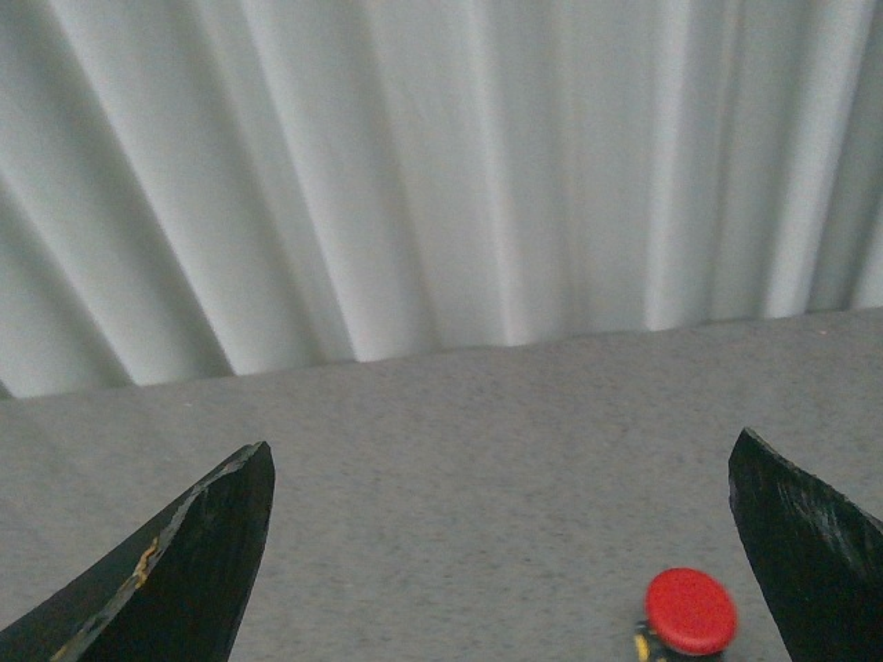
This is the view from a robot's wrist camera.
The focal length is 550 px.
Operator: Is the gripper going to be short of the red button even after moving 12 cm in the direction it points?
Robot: No
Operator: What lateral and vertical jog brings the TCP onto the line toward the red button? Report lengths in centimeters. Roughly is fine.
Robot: The move is 10 cm to the right and 15 cm down.
